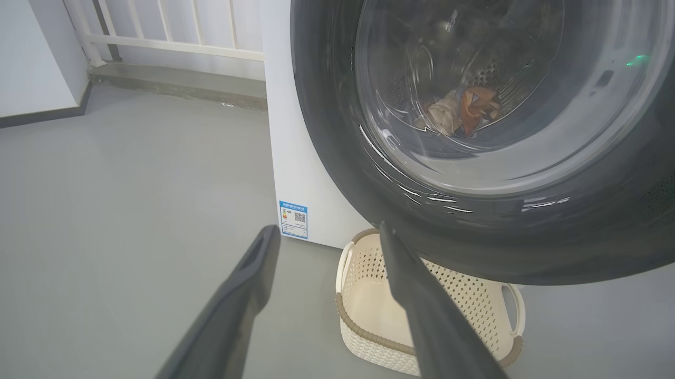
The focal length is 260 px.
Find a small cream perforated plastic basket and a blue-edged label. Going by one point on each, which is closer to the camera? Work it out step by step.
Small cream perforated plastic basket: pixel (373, 320), depth ≈ 52.3 cm
Blue-edged label: pixel (293, 212), depth ≈ 58.3 cm
Comparison: 52.3 < 58.3
Closer: small cream perforated plastic basket
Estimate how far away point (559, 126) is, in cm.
37.1
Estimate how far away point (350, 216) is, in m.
0.548
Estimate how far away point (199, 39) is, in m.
1.176
